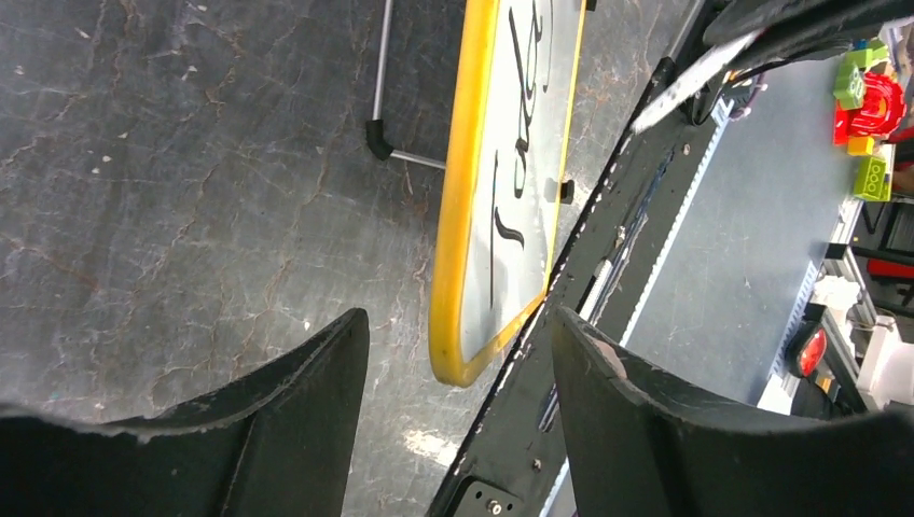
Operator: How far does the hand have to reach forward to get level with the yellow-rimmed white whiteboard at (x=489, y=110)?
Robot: 14 millimeters.
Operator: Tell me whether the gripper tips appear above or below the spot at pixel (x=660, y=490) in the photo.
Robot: Above.
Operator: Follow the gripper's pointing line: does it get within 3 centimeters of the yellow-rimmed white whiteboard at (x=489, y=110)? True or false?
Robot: False.
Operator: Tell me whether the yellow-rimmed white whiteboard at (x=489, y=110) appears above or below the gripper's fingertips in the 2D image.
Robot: Above.
